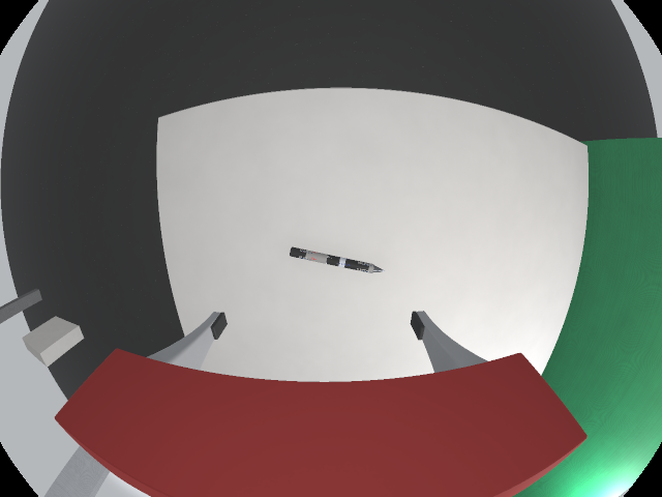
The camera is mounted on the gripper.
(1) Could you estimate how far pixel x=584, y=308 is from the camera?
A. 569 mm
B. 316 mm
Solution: B
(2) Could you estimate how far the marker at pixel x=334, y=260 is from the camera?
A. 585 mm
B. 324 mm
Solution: B
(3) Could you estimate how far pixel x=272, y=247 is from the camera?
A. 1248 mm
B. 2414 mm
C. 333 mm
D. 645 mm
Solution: C
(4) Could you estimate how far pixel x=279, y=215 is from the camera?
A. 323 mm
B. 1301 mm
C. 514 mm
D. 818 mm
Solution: A
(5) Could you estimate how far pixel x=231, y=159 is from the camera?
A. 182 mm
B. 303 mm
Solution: B
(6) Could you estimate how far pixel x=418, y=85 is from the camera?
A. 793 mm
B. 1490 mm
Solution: A
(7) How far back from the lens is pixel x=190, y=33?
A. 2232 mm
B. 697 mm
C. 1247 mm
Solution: B
